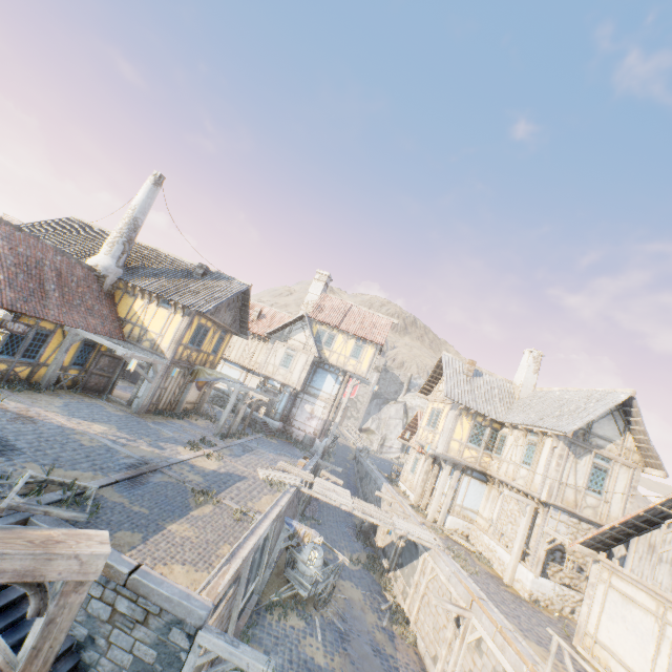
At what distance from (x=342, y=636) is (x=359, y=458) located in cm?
2247

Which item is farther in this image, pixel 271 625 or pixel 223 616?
pixel 271 625

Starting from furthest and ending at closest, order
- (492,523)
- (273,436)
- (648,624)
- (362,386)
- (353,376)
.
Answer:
(362,386), (353,376), (273,436), (492,523), (648,624)

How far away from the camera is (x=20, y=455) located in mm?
8812

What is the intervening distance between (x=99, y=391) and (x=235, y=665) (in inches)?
598

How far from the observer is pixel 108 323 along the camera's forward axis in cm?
1691

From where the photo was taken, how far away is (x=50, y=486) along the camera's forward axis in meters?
8.04

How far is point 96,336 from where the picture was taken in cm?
1466

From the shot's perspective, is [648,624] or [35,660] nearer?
[35,660]

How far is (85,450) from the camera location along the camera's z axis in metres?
10.6

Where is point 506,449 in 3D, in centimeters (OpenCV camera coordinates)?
(935, 624, 1841)

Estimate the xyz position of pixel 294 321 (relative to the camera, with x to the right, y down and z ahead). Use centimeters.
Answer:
(-351, -120, 2842)

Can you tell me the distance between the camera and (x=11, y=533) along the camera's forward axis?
2119 millimetres

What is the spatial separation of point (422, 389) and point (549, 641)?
555 inches

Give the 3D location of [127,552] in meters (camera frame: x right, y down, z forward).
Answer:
(-4.33, 4.51, 6.99)

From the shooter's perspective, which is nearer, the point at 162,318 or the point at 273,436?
the point at 162,318

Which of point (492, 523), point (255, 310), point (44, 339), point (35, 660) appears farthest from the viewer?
point (255, 310)

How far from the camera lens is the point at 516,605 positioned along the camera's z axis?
12930 millimetres

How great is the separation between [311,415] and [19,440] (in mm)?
19755

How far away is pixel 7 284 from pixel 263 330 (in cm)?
1867

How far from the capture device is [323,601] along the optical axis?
546 inches

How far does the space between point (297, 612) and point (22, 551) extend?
13.6 metres

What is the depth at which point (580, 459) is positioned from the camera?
15195mm
